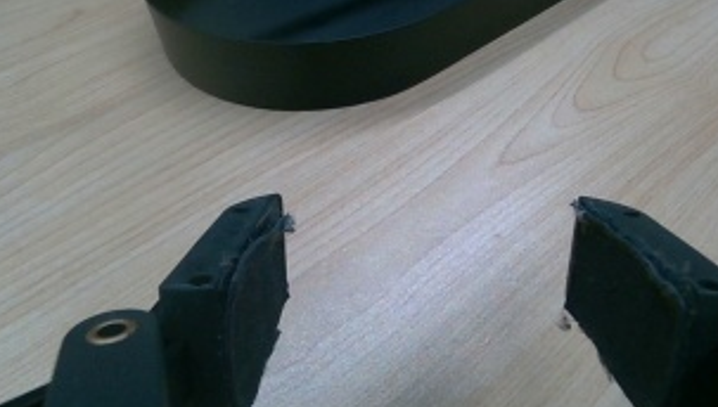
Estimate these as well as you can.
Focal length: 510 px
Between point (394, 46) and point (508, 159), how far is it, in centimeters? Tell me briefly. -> The distance of point (508, 159) from point (394, 46) is about 6.2 cm.
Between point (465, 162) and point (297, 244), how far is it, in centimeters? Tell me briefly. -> The distance of point (297, 244) from point (465, 162) is about 6.9 cm.
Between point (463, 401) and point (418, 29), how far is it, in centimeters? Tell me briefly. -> The distance of point (418, 29) from point (463, 401) is about 13.8 cm.
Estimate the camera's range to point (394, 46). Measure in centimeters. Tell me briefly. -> In this image, the depth of point (394, 46) is roughly 19.8 cm.
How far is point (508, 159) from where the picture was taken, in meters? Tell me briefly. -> Measured from the camera, point (508, 159) is 0.186 m away.
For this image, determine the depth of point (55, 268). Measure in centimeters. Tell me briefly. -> From the viewpoint of this photo, point (55, 268) is 16.4 cm away.
